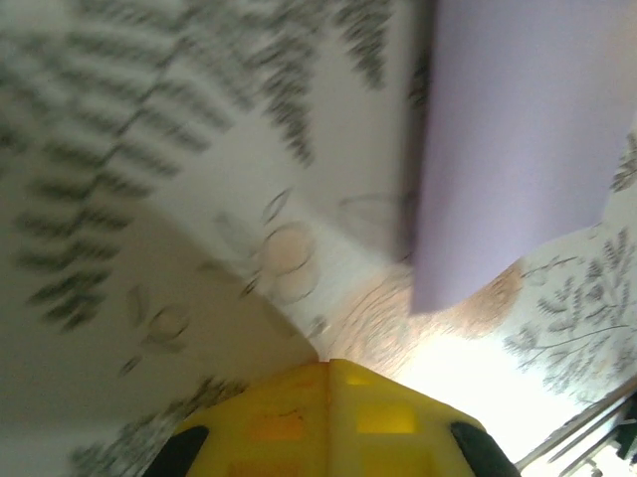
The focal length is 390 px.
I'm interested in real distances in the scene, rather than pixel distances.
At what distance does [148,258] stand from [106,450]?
3.9 cm

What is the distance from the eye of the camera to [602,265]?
6.21 inches

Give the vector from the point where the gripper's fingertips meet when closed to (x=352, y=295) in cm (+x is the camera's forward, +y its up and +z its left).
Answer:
(-0.5, 2.1, -0.5)

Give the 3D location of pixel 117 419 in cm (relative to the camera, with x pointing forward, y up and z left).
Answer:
(6.9, -3.3, 3.7)

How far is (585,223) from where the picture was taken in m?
0.13

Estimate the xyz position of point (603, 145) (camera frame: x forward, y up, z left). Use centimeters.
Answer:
(12.0, 2.9, -8.8)

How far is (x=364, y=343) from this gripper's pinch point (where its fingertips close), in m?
0.01

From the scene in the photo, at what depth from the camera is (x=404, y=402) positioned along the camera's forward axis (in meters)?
0.07

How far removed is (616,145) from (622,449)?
0.29 meters

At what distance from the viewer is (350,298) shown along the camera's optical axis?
8.8 centimetres

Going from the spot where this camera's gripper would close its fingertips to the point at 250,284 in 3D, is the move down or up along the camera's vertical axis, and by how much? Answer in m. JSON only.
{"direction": "up", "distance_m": 0.026}

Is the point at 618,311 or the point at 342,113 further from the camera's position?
the point at 618,311

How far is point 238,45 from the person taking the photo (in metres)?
0.06

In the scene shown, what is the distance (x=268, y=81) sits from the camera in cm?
6.1

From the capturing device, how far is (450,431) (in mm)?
61

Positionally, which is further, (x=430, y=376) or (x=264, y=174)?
(x=430, y=376)

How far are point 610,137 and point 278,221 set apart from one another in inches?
4.51

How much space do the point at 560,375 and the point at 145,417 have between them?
0.602ft

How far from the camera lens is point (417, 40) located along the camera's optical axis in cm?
7.2

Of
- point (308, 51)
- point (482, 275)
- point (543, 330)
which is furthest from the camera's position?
point (543, 330)

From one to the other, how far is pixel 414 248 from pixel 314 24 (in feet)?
0.18

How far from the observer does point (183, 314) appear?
6.8 centimetres

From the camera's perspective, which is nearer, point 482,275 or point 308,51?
point 308,51

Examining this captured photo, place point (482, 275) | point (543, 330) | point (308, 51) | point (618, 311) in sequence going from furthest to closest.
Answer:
point (618, 311) → point (543, 330) → point (482, 275) → point (308, 51)

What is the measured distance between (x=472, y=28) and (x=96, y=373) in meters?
0.09

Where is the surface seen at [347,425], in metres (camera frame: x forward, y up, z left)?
(0.064, -0.031, -0.004)

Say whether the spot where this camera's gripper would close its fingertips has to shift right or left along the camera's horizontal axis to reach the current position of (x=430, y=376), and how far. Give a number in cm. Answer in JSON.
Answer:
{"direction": "right", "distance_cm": 3.2}
